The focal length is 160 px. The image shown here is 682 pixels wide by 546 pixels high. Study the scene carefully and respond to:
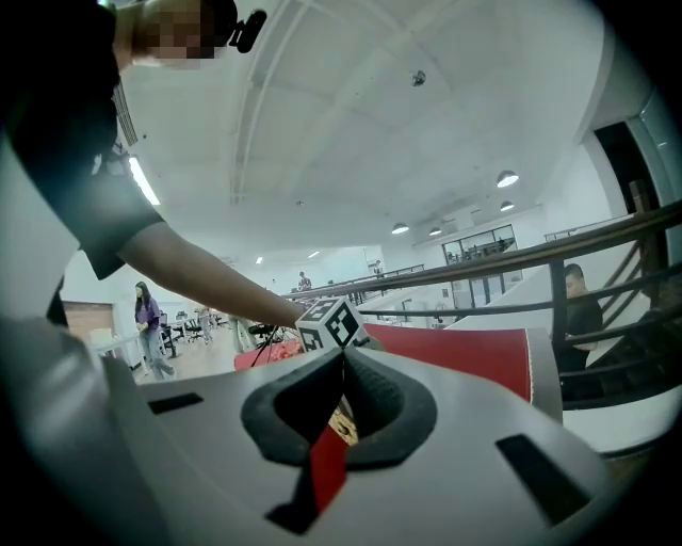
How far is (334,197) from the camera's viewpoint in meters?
4.852

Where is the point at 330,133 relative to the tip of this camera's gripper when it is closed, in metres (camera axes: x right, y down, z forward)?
(-0.209, -2.675, 2.448)

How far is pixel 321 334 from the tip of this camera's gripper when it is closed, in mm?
113

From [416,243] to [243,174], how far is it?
6.454 metres

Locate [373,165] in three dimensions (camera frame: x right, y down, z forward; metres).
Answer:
(0.814, -2.701, 3.715)

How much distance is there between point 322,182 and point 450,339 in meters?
4.510

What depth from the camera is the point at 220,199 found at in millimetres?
3355

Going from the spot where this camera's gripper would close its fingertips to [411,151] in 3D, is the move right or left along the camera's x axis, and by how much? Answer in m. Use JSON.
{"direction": "right", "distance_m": 1.729}

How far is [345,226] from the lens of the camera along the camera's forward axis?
517.0cm

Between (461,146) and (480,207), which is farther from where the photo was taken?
(480,207)

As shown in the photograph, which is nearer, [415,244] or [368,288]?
[368,288]

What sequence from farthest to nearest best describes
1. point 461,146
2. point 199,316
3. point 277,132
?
point 199,316 → point 461,146 → point 277,132

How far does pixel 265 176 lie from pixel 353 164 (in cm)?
214.0

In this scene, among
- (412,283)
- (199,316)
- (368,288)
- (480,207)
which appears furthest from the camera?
(480,207)

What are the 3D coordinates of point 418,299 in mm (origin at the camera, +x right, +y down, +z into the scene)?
(3885, 1492, 7700)

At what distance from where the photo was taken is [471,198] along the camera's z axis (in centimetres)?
499.8

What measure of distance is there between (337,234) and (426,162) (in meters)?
3.391

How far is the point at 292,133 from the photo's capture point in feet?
7.738

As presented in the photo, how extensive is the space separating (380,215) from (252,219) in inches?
168.95

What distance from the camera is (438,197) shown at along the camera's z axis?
217.20 inches

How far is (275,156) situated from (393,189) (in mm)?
3743

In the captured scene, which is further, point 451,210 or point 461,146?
point 451,210

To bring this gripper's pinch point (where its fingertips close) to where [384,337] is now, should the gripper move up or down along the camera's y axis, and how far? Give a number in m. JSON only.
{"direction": "down", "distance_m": 0.307}

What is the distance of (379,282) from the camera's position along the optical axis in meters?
1.081

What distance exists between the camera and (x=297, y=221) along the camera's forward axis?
14.889 ft

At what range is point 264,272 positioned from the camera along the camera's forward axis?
5624 mm

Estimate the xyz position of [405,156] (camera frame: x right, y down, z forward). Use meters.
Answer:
(1.602, -2.878, 3.425)
